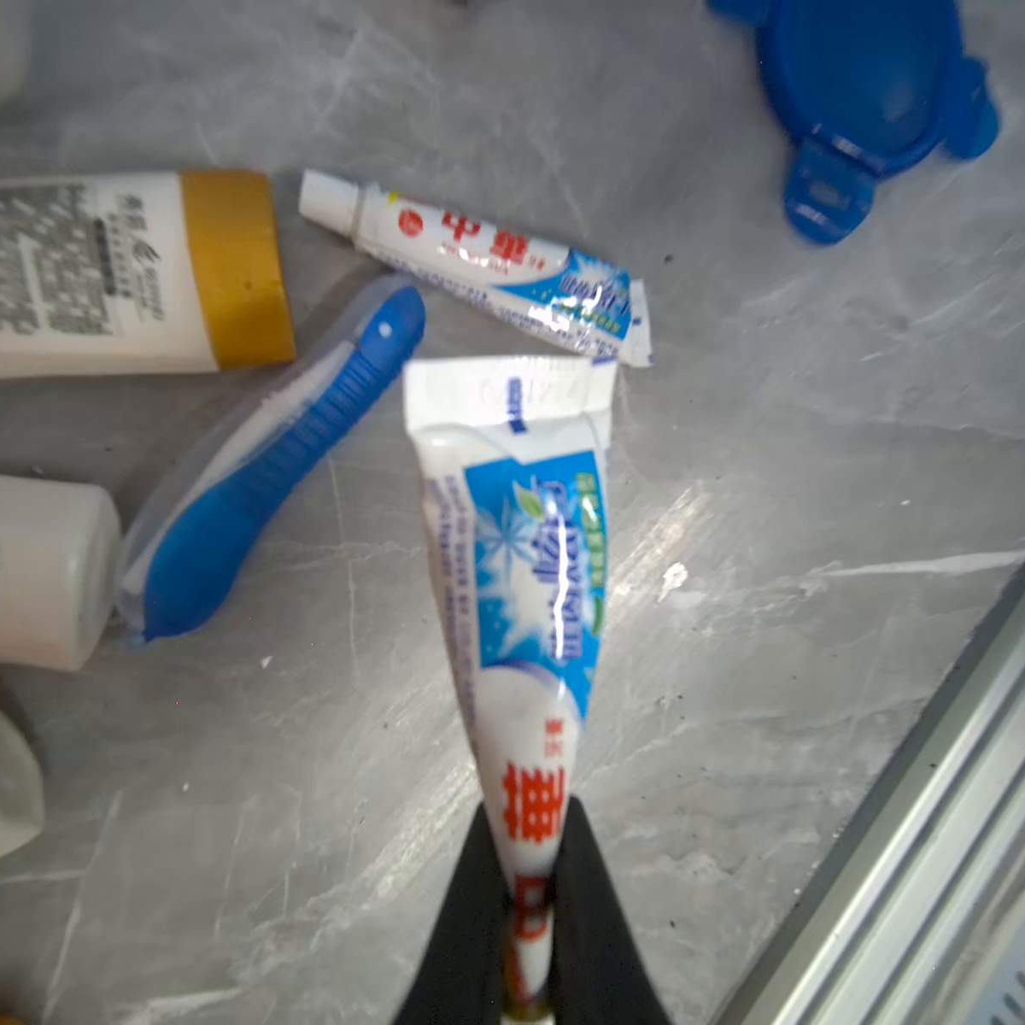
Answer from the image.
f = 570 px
| longest side of the toothpaste tube at (535, 283) | 10.3 centimeters |
| the toothpaste tube at (535, 283) depth | 16.1 centimeters |
